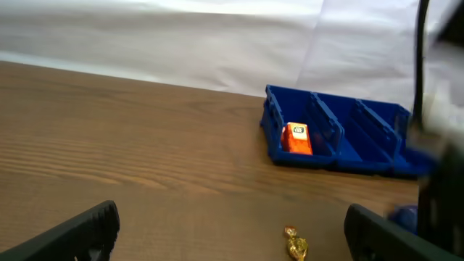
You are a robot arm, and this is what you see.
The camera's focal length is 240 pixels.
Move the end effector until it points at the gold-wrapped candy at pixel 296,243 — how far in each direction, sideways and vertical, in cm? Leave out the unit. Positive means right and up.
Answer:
[7.0, -15.5]
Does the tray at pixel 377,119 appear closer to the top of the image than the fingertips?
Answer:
yes
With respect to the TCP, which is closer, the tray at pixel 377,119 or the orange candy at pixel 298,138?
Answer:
orange candy
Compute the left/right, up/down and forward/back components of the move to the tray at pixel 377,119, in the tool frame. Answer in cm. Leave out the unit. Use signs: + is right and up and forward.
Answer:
[24.8, -9.3, 32.8]
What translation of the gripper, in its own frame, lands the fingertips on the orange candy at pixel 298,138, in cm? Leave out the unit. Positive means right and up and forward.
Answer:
[10.1, -11.1, 28.1]
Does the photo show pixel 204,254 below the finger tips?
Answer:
yes
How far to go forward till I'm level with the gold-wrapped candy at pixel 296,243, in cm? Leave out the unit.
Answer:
11.2
